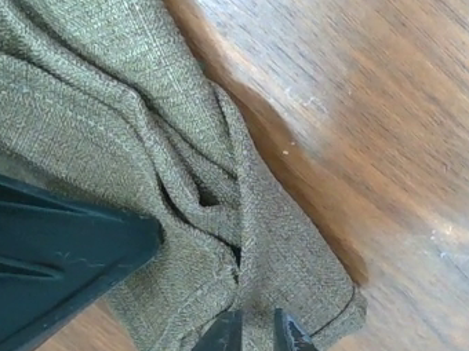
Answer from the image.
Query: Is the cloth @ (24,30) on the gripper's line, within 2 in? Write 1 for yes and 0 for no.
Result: 0
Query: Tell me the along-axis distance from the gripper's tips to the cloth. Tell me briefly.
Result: 2.4 in from the fingertips.
